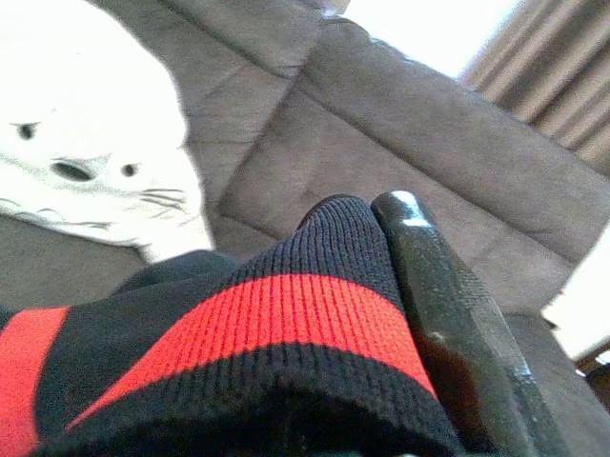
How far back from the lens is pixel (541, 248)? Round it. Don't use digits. thirty-seven inches
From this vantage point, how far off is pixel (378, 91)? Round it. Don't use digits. thirty-two inches
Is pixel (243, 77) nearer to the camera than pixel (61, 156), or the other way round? pixel (61, 156)
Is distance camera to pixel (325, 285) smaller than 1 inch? no
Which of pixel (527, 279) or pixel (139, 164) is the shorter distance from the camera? pixel (139, 164)
